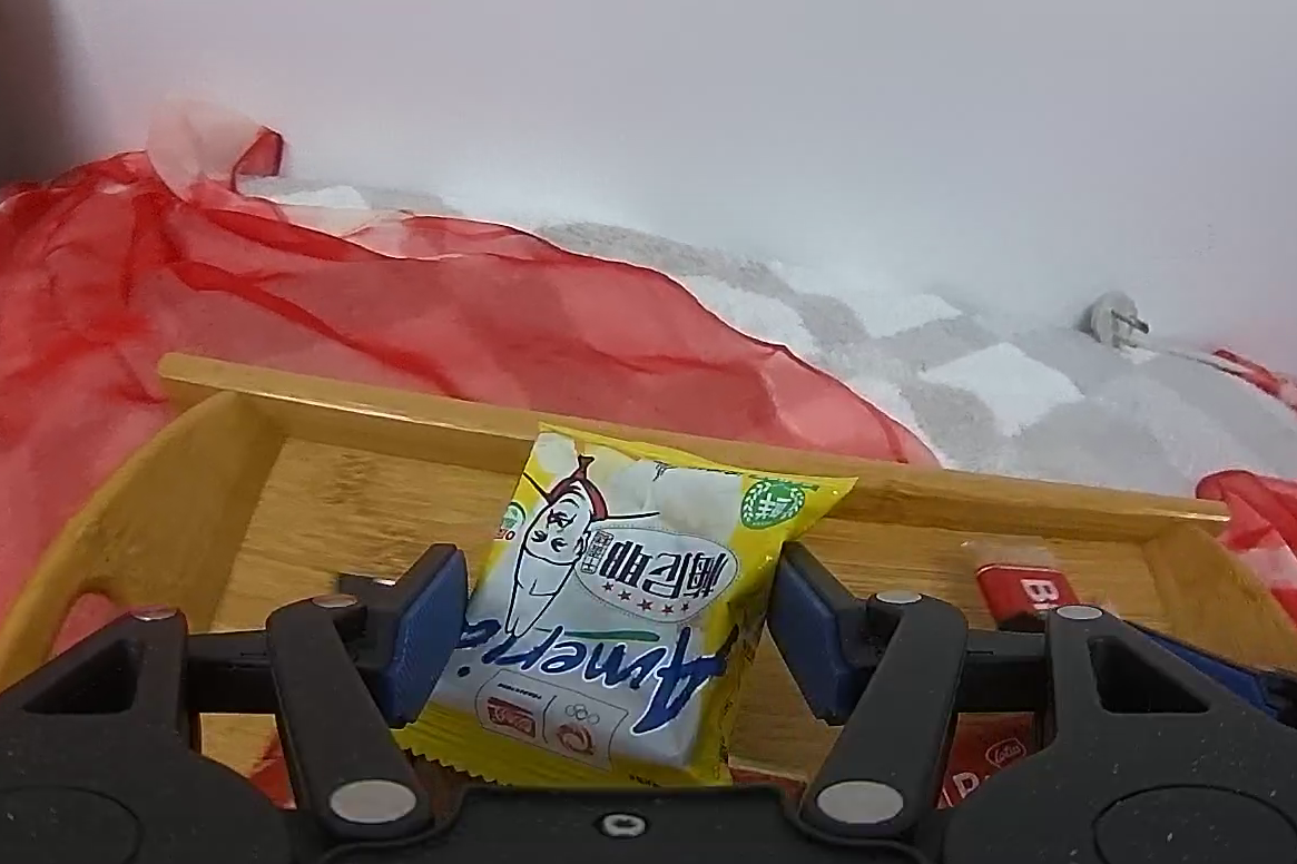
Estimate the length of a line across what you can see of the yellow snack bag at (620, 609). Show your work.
Real size ≈ 4.9 cm
Edge pixels: (489, 554), (747, 663)
Size in the image = √((747 − 489)² + (663 − 554)²) = 280 px
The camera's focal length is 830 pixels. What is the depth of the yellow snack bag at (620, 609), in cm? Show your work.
Depth = focal length × real size ÷ size in the image = 830 × 4.9 ÷ 280 = 14.5 cm
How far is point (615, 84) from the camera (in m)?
0.374
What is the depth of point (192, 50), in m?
0.363
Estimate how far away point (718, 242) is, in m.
0.422
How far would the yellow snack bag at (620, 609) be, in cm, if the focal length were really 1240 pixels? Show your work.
Depth = focal length × real size ÷ size in the image = 1240 × 4.9 ÷ 280 = 21.7 cm
